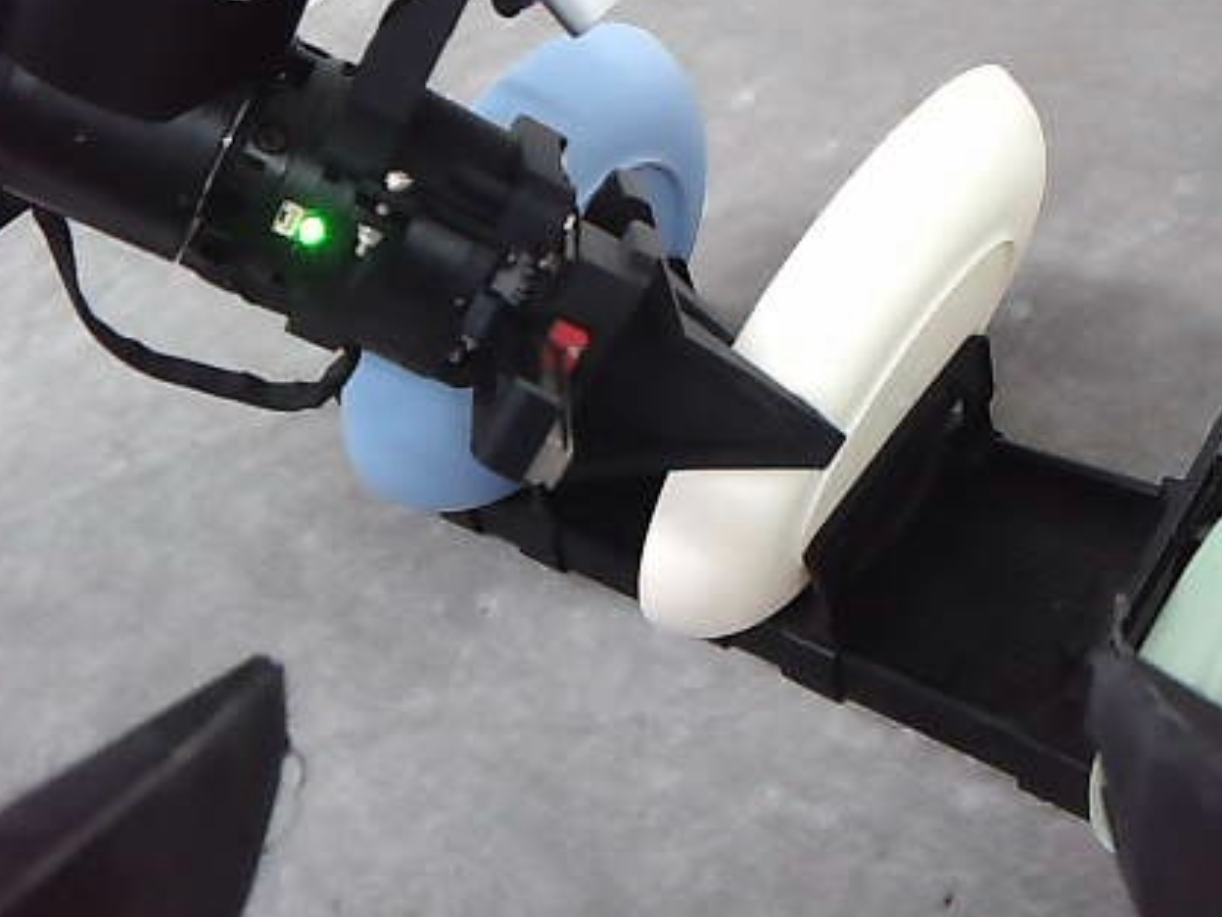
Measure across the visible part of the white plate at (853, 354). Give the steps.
Real size ~ 18.2 cm
Edge pixels: (661, 627), (1022, 91)
Size in pixels = sqrt((1022 - 661)**2 + (627 - 91)**2) = 646 px
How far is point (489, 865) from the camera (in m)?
0.45
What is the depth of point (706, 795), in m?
0.44
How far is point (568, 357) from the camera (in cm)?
32.3
